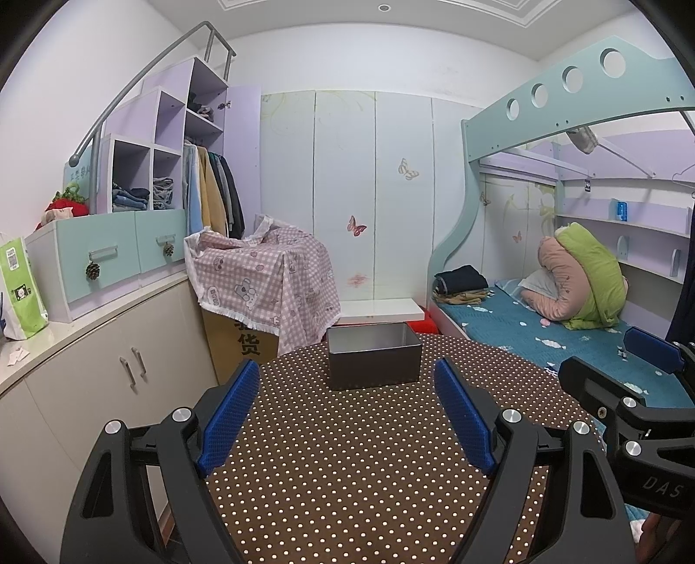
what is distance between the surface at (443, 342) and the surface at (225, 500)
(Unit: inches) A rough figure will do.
19 inches
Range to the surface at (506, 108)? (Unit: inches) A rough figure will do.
38 inches
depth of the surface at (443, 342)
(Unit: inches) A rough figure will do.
21 inches
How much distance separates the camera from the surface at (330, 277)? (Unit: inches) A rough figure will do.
65 inches
